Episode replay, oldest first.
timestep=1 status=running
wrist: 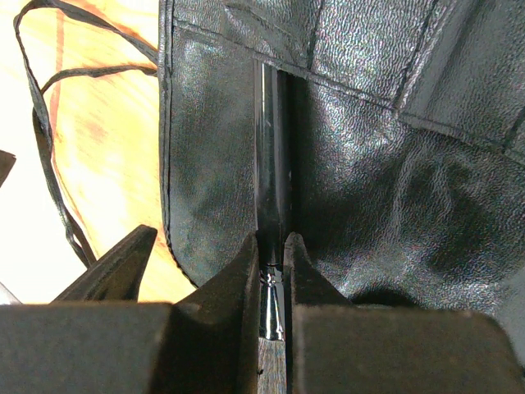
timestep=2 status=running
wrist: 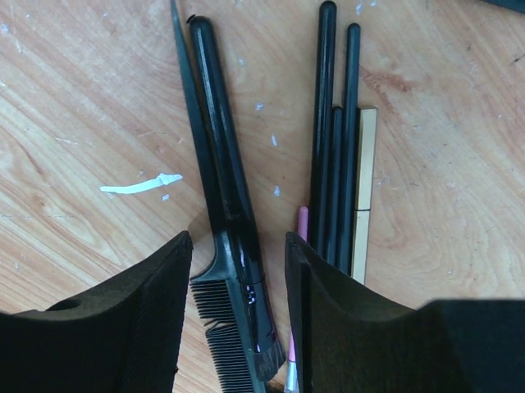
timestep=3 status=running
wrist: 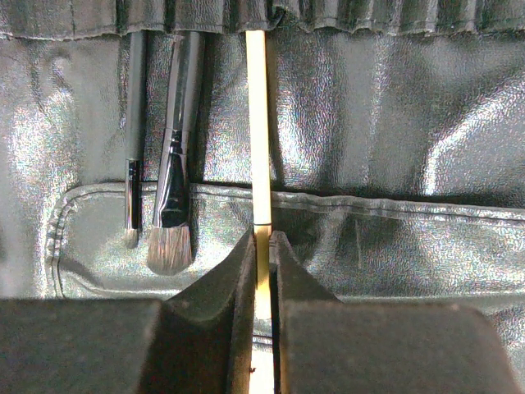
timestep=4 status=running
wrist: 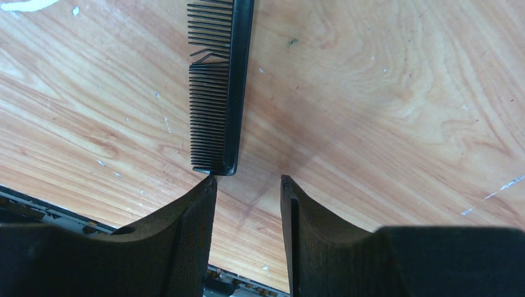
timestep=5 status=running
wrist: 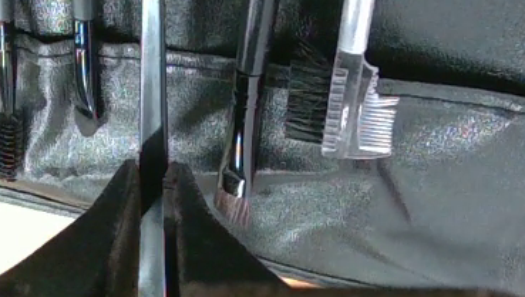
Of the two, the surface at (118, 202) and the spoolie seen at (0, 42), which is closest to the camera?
It's the surface at (118, 202).
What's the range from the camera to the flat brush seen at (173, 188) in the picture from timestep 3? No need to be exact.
15 cm or so.
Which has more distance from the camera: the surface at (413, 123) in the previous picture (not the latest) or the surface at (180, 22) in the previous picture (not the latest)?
The surface at (413, 123) in the previous picture (not the latest) is deeper.
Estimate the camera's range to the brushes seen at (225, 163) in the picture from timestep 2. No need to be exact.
It's about 13 cm away.
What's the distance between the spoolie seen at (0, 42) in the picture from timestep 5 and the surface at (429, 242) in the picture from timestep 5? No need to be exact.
The distance is about 13 cm.
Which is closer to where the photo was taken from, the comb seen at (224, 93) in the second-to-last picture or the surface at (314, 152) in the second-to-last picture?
the comb seen at (224, 93) in the second-to-last picture
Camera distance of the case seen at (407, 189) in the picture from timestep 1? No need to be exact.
11 cm from the camera.
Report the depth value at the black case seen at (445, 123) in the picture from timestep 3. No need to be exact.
That's 12 cm.
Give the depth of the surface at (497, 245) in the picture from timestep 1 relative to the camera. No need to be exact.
Close to 10 cm.
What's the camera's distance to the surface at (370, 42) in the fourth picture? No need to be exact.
Looks like 11 cm.
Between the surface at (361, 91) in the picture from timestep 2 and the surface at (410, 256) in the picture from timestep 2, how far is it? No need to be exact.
That's roughly 8 cm.
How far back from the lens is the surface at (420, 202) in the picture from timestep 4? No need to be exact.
Depth: 17 cm.
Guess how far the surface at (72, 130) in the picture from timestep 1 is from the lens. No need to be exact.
The camera is 22 cm from the surface at (72, 130) in the picture from timestep 1.
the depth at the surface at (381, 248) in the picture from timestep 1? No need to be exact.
The surface at (381, 248) in the picture from timestep 1 sits about 13 cm away.
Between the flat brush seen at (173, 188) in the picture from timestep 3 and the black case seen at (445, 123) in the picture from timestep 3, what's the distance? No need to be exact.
That's roughly 11 cm.
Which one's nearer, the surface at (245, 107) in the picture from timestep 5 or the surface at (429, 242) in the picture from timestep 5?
The nearer one is the surface at (245, 107) in the picture from timestep 5.
